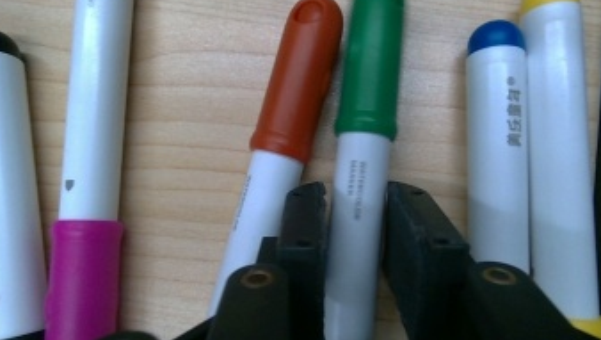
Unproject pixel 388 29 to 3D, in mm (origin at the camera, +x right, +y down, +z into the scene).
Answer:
(20, -32, 88)

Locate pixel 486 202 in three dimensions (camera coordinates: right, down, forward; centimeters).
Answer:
(4.8, 0.8, 9.6)

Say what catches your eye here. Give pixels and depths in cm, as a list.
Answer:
- green cap [370,73]: 10.2 cm
- blue-capped marker [496,143]: 9.7 cm
- red-capped marker [287,116]: 10.5 cm

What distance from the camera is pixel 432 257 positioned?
64 mm

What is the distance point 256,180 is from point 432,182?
0.167 ft

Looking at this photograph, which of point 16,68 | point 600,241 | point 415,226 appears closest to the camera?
point 415,226

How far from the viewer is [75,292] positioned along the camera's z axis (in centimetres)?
10.2

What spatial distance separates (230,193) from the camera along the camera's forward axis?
11.7 centimetres

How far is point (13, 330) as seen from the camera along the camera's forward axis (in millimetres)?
102

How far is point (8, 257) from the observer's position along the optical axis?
0.11m

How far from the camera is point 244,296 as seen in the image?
0.202 feet

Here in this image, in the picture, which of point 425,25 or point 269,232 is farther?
point 425,25

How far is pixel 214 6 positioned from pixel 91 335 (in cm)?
10.2

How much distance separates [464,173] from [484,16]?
4.9 cm

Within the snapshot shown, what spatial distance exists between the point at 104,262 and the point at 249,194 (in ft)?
0.14

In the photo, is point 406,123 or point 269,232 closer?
point 269,232

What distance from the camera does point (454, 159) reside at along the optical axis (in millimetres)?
112

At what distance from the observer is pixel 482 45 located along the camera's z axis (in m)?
0.10
